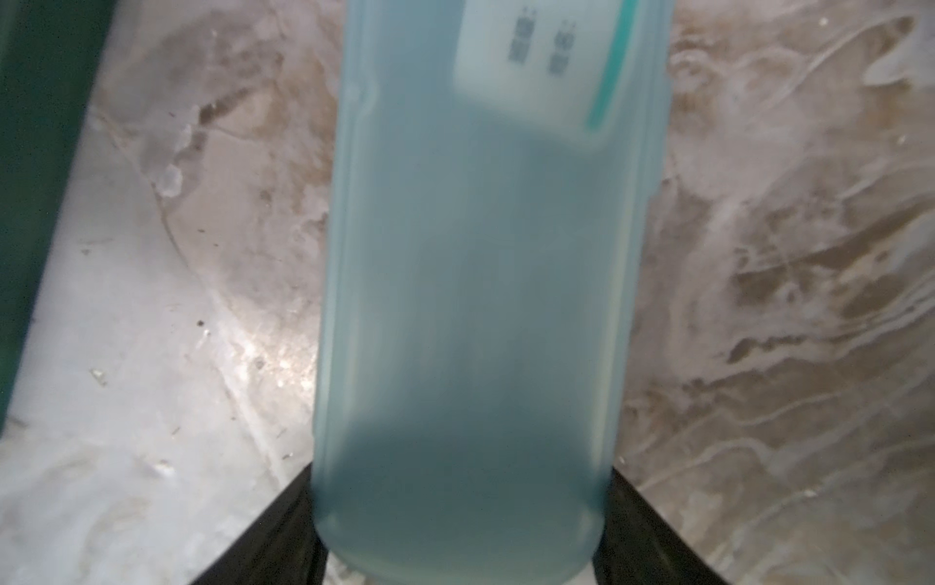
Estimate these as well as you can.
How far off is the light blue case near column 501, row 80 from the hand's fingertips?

about 10.2 cm

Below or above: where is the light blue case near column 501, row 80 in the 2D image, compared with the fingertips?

above

